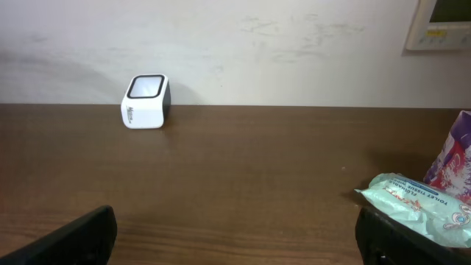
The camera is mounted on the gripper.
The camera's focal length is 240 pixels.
Moving straight along its axis, the tool tip reaches the level of the teal packet @ [434, 213] after 5.4in.
The lateral offset of the teal packet @ [434, 213] from the gripper fingertips is 9.0in to the right.
